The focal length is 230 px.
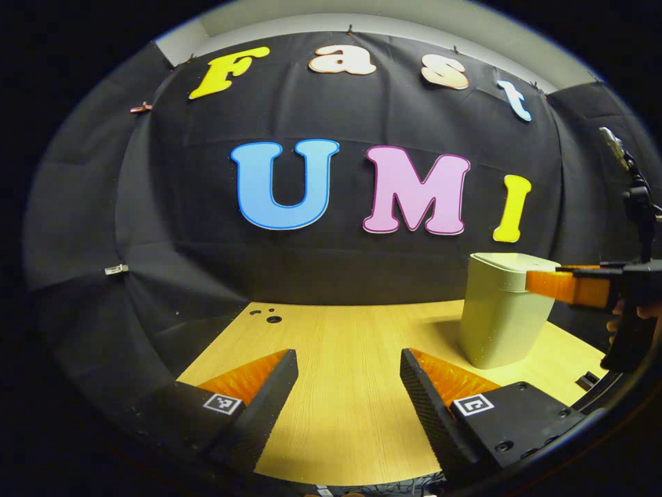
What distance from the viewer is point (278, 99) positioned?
0.560 metres

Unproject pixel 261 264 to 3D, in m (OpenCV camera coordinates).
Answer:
(-0.247, 0.060, 0.746)

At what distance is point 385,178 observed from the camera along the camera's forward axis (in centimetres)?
63.7

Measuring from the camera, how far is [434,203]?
65.4cm

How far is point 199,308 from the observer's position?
74.2cm

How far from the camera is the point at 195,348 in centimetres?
66.6

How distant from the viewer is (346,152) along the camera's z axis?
62.2 cm

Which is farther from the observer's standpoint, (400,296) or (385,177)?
(400,296)

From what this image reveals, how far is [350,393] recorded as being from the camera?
350 millimetres

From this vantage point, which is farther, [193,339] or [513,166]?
[193,339]

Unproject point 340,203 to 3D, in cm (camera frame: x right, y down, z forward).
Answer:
(2.8, -15.7, 67.2)

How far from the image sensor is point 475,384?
0.074 m

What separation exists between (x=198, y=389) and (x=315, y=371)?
1.436ft

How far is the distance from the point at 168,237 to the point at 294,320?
58.4 cm

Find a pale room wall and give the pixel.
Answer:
(386, 17)

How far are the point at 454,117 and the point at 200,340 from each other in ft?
4.440

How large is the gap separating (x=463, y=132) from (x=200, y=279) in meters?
1.155
